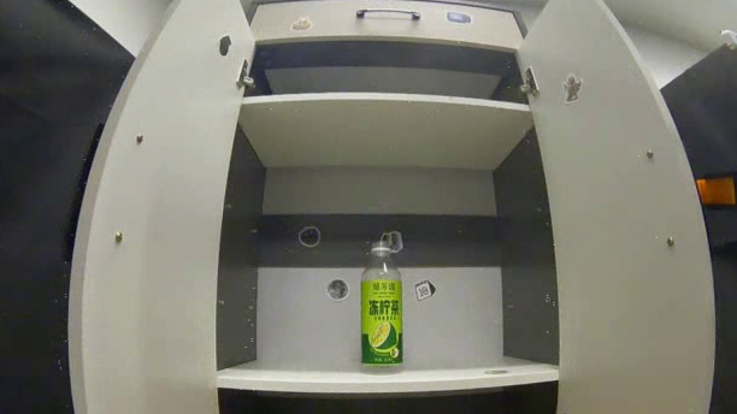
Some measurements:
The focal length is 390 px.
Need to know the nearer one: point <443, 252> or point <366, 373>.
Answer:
Point <366, 373>.
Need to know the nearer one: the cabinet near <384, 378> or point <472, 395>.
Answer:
The cabinet near <384, 378>.
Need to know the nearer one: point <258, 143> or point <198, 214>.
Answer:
Point <198, 214>.
